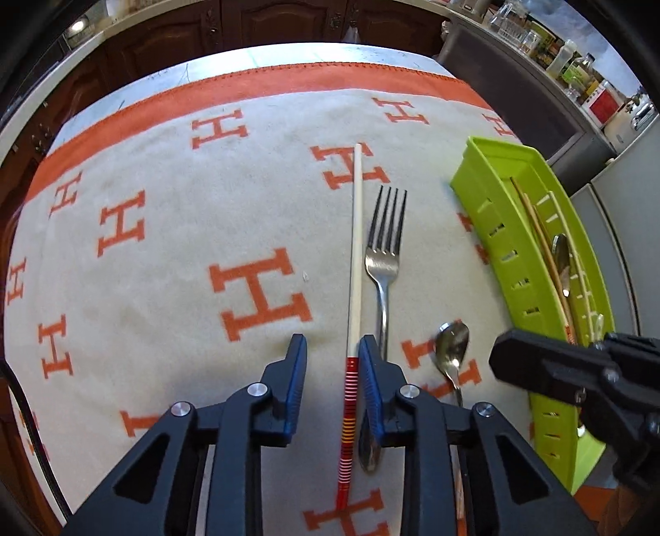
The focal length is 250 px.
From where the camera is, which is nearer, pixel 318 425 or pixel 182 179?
pixel 318 425

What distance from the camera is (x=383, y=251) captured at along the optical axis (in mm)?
151

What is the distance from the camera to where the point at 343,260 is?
0.146m

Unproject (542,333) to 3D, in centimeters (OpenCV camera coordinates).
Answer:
(14.1, 3.6, 12.0)

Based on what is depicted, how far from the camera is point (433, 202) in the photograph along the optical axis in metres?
0.171

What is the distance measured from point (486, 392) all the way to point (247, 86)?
337mm

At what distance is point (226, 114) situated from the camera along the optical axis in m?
0.177

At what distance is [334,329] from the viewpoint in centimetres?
13.3

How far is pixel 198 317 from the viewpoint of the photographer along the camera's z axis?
0.125m

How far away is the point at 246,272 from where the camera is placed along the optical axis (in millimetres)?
136

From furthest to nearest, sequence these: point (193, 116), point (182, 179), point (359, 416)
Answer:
point (193, 116), point (182, 179), point (359, 416)

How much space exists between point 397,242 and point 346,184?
5.2 cm

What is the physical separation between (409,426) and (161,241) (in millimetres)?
163

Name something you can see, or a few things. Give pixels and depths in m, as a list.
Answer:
- chopstick (356, 264): 0.146 m

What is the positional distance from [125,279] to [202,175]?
0.292ft

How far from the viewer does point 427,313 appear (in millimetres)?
143

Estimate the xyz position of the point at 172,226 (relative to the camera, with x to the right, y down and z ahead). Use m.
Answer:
(-0.100, -0.034, 0.139)

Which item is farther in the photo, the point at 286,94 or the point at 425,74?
the point at 425,74
